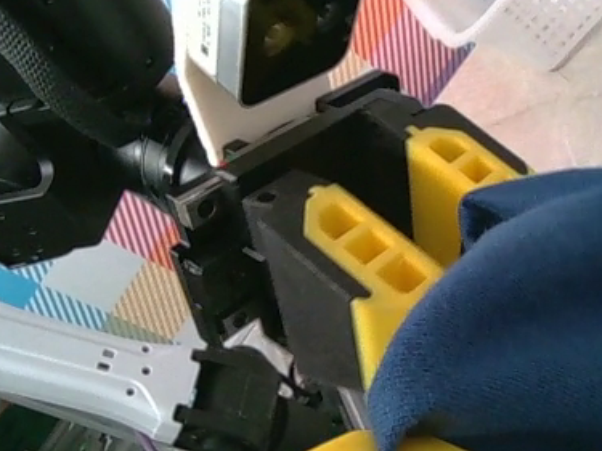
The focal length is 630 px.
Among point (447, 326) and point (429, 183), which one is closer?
point (447, 326)

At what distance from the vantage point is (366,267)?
15.7 centimetres

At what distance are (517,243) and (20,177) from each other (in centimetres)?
23.3

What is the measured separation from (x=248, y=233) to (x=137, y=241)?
604 millimetres

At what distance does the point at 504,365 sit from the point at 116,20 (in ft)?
0.587

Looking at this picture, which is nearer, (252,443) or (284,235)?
(284,235)

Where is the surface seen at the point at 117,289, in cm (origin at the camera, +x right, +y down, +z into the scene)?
(-21.9, 7.8, 79.1)

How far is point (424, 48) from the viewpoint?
756mm

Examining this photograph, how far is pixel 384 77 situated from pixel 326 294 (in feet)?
0.336

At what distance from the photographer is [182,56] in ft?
0.584

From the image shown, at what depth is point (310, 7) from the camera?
0.165 meters

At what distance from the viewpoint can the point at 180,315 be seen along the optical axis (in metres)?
0.822

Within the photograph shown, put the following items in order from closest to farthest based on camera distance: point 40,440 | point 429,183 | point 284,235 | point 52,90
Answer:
1. point 284,235
2. point 429,183
3. point 52,90
4. point 40,440

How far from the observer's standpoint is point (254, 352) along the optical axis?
0.523 metres

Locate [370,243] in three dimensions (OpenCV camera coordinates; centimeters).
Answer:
(1.8, 0.5, 16.5)

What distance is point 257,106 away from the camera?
0.648 ft

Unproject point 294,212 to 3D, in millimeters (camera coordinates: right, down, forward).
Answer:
(-1, -3, 171)

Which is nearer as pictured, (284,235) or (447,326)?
(447,326)

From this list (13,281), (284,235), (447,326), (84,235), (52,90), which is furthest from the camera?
(13,281)

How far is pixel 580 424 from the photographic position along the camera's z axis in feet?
0.317

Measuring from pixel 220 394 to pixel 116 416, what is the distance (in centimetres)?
7.5

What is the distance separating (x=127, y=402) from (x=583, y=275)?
0.420 metres

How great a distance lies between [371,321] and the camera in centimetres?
14.7
